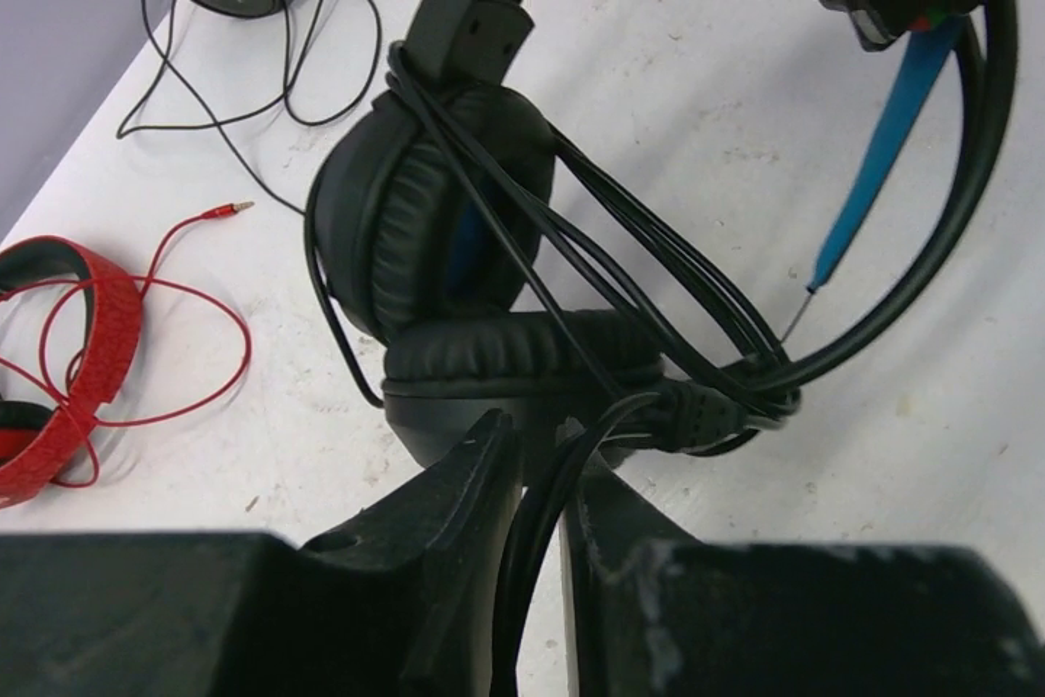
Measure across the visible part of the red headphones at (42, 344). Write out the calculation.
Physical span ≈ 18.0 cm
Opposite edges: (42, 237), (42, 487)
Apparent span = 487 - 237 = 250 px
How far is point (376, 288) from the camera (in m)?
0.204
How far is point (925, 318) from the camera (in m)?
0.291
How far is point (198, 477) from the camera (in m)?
0.413
